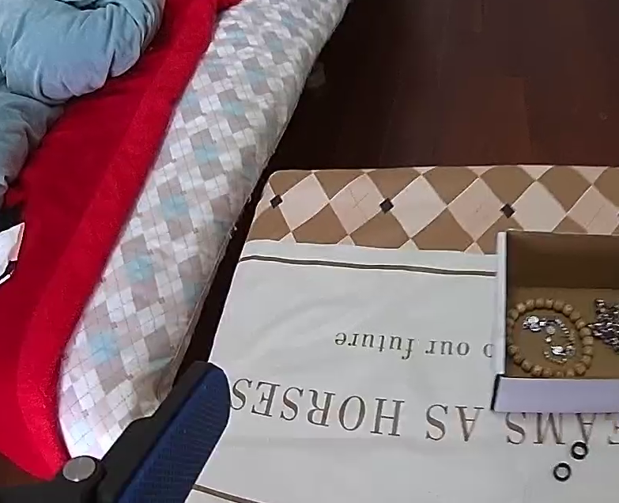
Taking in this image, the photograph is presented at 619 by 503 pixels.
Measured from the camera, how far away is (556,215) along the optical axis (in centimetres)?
42.3

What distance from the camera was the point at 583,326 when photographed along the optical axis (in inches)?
13.47

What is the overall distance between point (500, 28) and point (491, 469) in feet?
5.287

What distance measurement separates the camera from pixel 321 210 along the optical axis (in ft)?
1.640

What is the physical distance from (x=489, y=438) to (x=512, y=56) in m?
1.389

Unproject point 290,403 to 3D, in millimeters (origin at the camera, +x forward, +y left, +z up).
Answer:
(379, 19, -121)

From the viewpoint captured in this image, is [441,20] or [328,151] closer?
[328,151]

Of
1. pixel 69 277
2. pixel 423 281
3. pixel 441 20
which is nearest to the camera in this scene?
pixel 423 281

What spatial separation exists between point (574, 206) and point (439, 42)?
1.272 meters

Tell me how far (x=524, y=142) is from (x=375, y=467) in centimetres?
102.2

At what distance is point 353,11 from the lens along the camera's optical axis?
1760 millimetres

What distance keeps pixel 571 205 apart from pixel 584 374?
0.183m

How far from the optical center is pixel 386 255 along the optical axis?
44.5 cm

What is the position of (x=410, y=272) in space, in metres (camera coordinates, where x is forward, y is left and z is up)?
(0.427, -0.090, -0.019)

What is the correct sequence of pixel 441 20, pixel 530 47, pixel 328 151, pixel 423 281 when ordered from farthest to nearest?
pixel 441 20
pixel 530 47
pixel 328 151
pixel 423 281

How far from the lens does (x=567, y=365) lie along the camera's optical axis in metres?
0.333

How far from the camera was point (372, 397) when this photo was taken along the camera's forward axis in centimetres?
36.5

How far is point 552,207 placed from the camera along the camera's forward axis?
0.430 m

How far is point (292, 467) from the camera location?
0.345 m

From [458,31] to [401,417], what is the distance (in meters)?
1.537

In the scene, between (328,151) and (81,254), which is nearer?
(81,254)

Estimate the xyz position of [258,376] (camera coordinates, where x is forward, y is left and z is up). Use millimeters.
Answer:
(401, 46, -104)

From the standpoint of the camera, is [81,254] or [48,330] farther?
[81,254]
